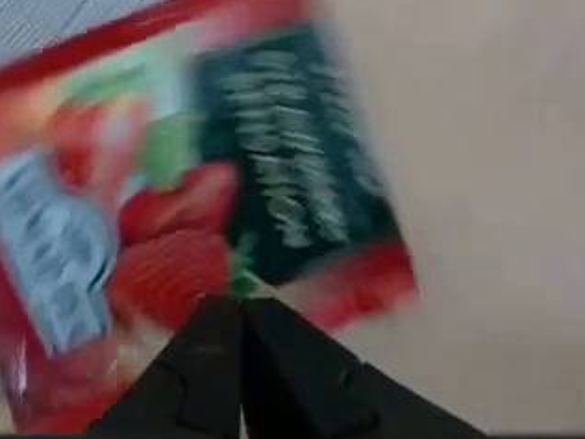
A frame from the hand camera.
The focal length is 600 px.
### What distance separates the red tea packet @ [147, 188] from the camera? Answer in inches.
4.0in

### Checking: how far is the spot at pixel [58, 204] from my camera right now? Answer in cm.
9.7cm

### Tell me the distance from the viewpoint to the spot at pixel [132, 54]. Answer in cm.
10.0cm

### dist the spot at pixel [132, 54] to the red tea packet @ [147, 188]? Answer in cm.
2.3cm

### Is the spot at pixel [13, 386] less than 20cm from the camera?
yes

